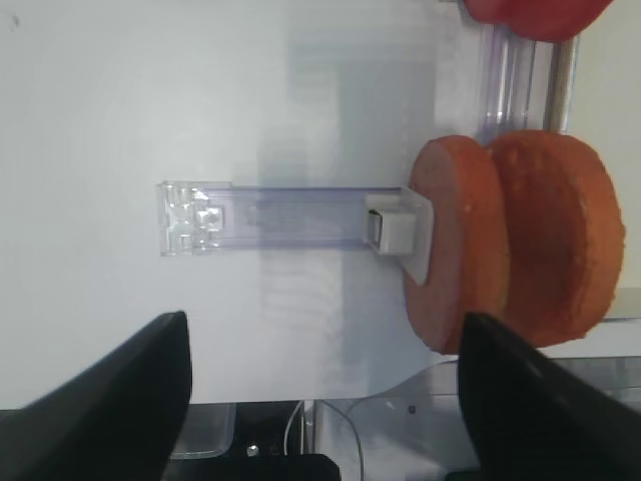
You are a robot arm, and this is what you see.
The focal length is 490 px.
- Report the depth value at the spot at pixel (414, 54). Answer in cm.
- 25.1 cm
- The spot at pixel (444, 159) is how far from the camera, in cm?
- 19.8 cm
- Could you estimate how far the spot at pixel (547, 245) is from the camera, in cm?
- 19.6 cm
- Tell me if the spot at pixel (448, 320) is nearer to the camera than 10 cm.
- no
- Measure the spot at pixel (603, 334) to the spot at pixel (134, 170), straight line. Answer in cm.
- 28.7 cm
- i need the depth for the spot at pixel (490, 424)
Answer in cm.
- 10.0 cm
